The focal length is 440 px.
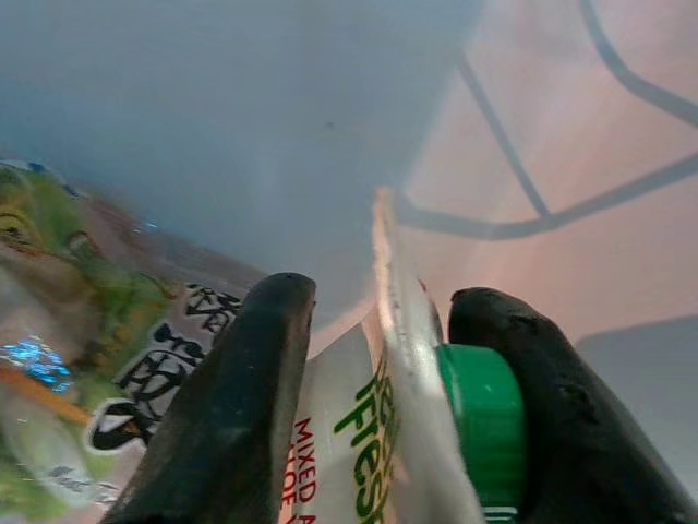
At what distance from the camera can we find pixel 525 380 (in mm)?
67

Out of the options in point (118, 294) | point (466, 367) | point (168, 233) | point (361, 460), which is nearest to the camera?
point (466, 367)

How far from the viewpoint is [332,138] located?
156mm

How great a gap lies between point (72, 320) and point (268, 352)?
0.080 metres

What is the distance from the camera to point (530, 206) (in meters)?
0.161

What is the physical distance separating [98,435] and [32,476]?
0.015 meters

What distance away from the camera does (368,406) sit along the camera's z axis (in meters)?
0.092

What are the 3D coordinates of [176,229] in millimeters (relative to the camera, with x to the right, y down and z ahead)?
(-67, -11, 170)

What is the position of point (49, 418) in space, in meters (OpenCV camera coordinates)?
(-0.070, 0.037, 0.103)

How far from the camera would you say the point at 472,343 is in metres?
0.086

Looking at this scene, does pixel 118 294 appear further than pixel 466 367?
Yes

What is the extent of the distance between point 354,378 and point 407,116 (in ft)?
0.310

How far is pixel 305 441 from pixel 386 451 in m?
0.039

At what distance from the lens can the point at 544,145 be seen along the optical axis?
0.152 m

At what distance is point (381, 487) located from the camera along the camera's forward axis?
0.262ft

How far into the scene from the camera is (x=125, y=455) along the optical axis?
0.110 meters

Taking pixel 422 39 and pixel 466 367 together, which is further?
pixel 422 39

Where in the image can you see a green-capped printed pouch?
(435, 426)
